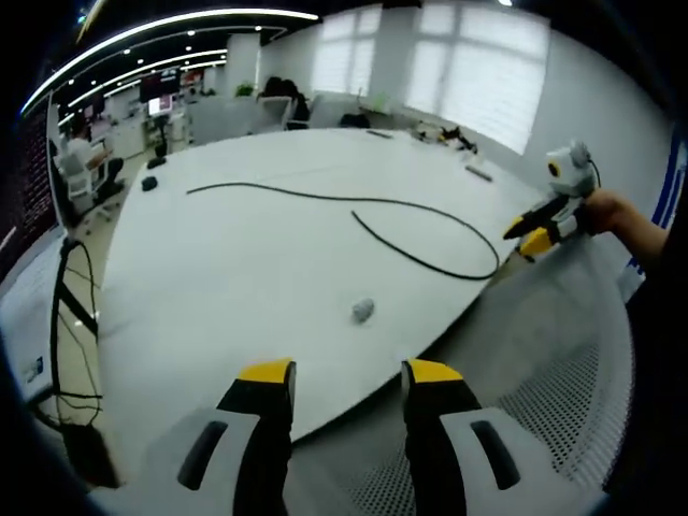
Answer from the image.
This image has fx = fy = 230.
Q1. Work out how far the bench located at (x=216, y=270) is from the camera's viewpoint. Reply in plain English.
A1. It's about 32.8 cm away.

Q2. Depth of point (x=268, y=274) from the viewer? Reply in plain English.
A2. It's 34.0 cm away.

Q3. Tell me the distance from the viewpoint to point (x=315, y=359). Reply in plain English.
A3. Around 25.4 cm.

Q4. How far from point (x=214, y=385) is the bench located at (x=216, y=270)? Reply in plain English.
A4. My estimate is 18.9 cm.

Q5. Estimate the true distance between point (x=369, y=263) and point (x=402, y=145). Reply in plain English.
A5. Estimated: 101.6 cm.

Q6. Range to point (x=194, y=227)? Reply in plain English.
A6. Around 39.5 cm.

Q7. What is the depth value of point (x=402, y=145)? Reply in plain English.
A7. Roughly 113.2 cm.

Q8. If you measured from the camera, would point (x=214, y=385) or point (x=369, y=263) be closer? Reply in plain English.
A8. I'd say point (x=214, y=385).

